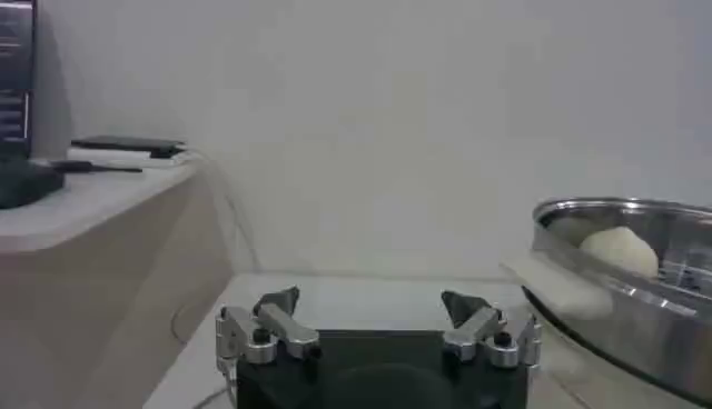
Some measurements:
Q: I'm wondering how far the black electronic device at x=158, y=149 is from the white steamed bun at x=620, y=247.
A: approx. 648 millimeters
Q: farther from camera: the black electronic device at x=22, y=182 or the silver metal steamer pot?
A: the black electronic device
